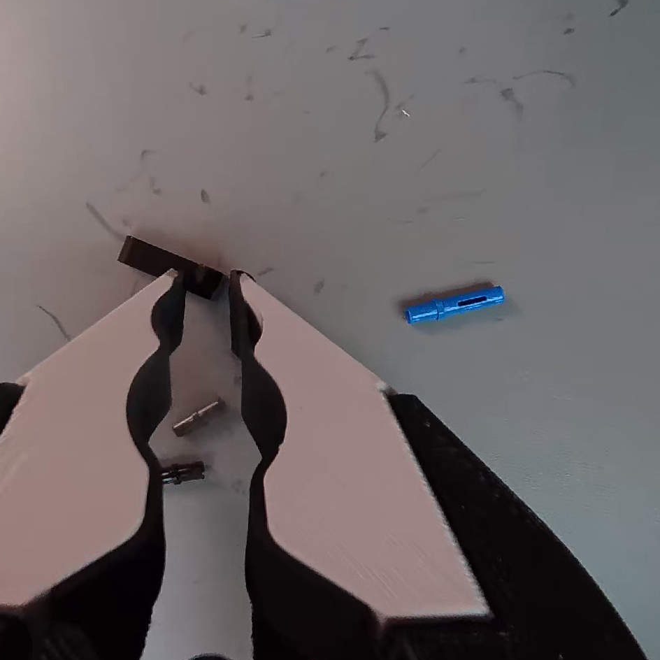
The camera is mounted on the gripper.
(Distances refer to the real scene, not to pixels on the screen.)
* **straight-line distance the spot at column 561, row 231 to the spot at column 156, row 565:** 13.4 cm
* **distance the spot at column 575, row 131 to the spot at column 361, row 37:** 6.1 cm
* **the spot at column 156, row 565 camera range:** 7.3 cm
